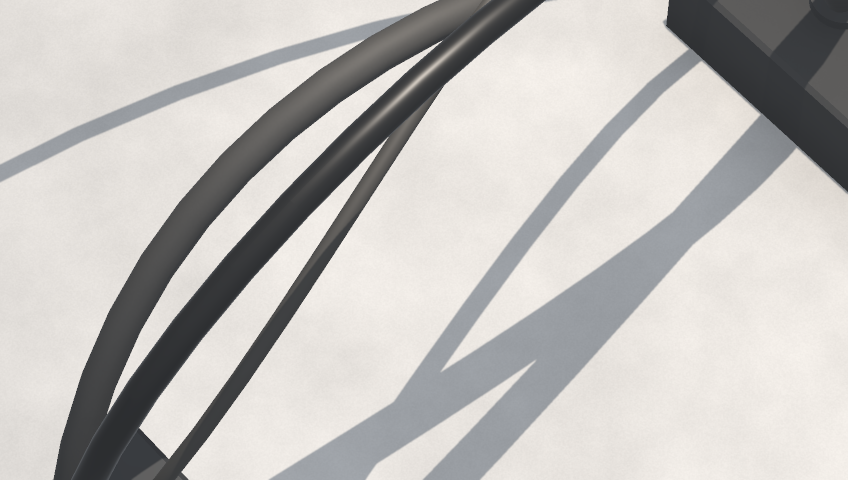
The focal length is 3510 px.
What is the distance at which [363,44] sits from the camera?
42.63 inches

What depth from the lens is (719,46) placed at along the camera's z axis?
1369 mm

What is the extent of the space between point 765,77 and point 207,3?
8.92 inches

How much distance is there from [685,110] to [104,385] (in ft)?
1.144

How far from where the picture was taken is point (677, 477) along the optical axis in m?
1.312

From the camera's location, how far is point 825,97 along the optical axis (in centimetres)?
132.9

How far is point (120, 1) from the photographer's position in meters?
1.406

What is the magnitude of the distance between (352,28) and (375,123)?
1.231ft

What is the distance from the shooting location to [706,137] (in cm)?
137.6

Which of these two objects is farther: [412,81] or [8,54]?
[8,54]

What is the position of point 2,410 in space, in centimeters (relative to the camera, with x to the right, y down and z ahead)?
(-15.9, 6.4, 132.6)

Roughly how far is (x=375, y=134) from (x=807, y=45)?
353 millimetres

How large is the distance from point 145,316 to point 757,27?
339 mm

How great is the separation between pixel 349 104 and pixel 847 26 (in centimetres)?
19.8

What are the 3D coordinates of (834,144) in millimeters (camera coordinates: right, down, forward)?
(157, -37, 1344)

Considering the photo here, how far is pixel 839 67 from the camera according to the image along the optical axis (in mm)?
1335

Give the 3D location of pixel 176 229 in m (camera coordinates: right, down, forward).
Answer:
(-0.077, -0.003, 1.087)

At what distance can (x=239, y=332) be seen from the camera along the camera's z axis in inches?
52.75

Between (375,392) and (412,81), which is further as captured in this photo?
(375,392)

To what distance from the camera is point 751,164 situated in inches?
53.95
